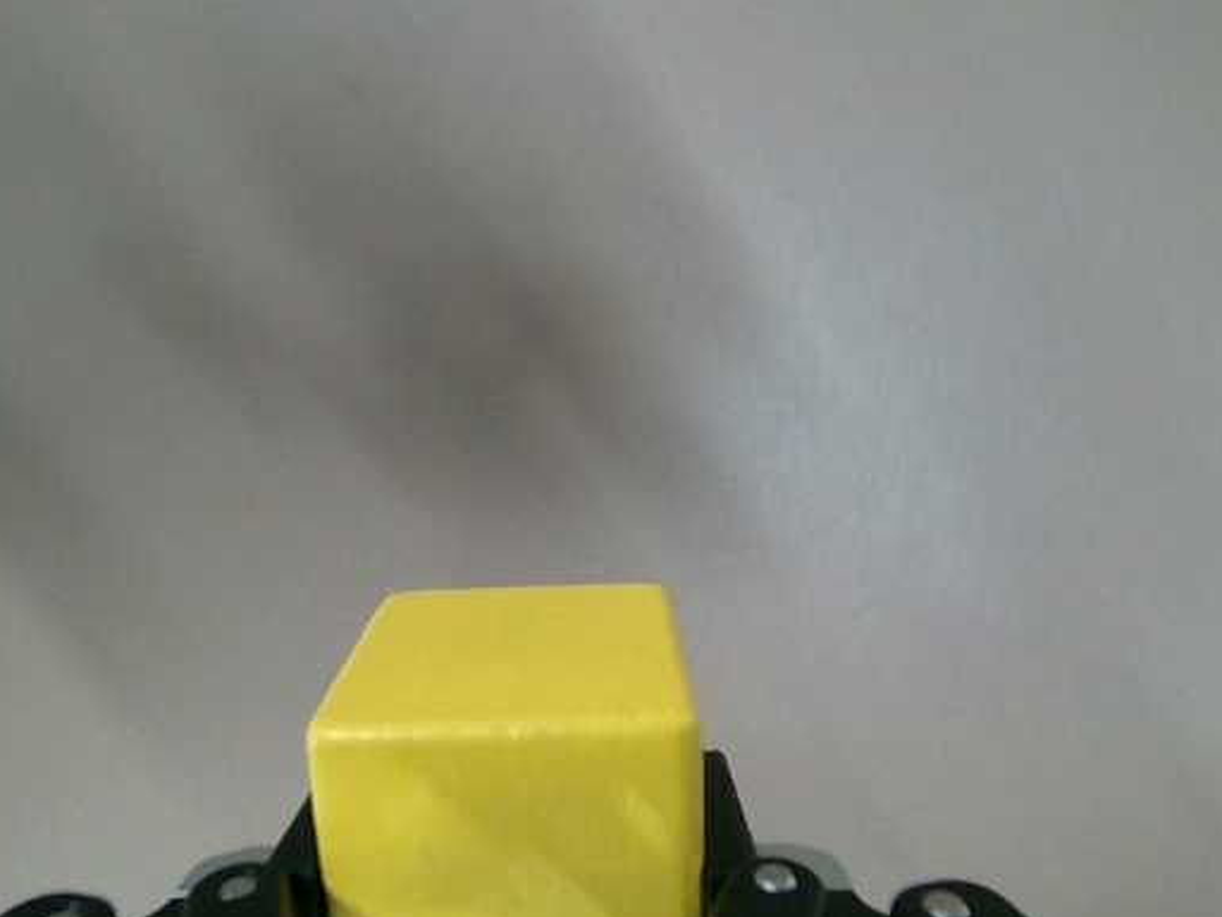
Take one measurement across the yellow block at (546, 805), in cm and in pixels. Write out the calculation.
Physical size: about 4.9 cm
Edges: (313, 805), (700, 805)
Size in the image = 700 - 313 = 387 px
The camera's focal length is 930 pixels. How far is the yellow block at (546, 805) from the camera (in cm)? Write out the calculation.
Depth = focal length * physical size / size in the image = 930 * 4.9 / 387 = 11.8 cm
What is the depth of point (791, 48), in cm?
28.2
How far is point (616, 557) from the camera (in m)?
0.316
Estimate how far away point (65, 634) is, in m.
0.337
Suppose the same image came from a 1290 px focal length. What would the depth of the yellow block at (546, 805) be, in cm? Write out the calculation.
Depth = focal length * physical size / size in the image = 1290 * 4.9 / 387 = 16.3 cm
